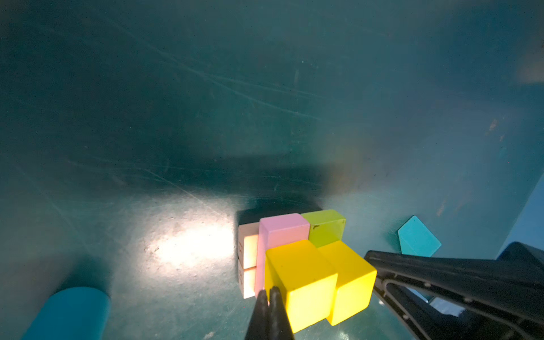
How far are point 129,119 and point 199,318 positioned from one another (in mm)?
137

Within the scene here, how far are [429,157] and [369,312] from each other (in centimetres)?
20.6

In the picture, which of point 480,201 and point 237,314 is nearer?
point 237,314

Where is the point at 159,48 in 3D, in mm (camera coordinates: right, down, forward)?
(-49, -59, 86)

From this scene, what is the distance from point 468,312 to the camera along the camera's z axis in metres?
0.102

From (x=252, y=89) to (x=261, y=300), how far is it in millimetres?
101

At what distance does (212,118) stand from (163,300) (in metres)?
0.117

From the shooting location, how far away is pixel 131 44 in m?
0.082

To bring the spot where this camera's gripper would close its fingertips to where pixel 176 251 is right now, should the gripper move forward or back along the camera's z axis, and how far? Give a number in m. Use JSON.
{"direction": "forward", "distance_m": 0.028}

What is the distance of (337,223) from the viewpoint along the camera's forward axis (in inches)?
5.15

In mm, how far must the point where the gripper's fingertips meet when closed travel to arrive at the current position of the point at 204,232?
57

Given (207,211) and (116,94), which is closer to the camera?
(116,94)

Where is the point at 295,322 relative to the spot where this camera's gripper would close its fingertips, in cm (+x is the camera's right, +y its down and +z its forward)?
(1.5, 1.2, 0.3)

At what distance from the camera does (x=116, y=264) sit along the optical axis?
110mm

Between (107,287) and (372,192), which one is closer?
(107,287)

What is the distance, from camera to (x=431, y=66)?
0.156 meters

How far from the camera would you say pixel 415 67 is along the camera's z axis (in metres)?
0.150

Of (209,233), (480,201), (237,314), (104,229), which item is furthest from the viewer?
(480,201)

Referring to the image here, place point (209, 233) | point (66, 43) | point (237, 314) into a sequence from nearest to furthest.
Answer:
point (66, 43), point (209, 233), point (237, 314)

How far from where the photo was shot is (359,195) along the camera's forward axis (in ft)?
0.575

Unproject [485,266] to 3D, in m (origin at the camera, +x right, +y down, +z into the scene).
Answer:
(0.120, 0.039, 0.105)

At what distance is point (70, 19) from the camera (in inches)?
2.88

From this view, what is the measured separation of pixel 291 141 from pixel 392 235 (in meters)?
0.178

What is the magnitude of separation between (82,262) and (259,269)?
0.326ft

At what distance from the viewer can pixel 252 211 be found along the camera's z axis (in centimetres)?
13.5

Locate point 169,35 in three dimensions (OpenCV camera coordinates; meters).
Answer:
(-0.044, -0.065, 0.086)

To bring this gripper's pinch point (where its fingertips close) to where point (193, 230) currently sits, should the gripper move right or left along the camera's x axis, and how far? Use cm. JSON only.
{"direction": "left", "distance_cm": 4.7}
